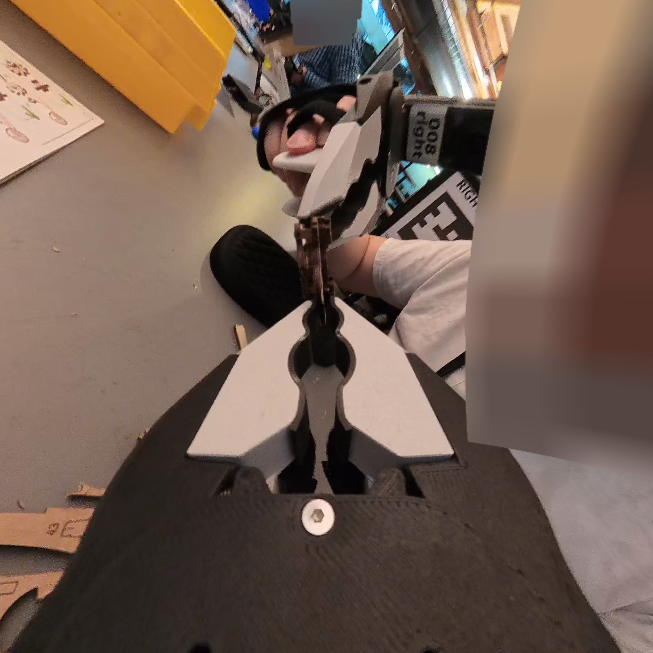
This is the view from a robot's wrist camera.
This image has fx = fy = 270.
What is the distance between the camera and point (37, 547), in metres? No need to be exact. about 0.10 m
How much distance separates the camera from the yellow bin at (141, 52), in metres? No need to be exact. about 0.26 m
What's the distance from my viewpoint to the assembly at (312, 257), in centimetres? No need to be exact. about 13 cm
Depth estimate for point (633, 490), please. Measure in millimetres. about 212 mm
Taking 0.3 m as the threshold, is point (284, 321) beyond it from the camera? no
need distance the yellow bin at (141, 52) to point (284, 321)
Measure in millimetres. about 331 mm
